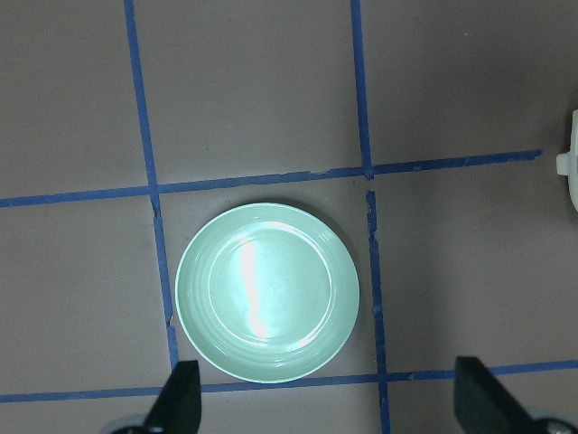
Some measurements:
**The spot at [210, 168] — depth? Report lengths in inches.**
I'd say 18.5in.

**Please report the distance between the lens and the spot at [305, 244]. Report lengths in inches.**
It's 18.6in away.

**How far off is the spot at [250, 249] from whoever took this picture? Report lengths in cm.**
47.5cm, roughly.

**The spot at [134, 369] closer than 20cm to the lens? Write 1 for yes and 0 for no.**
0

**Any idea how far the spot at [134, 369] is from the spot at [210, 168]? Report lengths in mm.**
That's roughly 260mm.

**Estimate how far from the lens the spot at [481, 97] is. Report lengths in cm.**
Depth: 44.6cm.

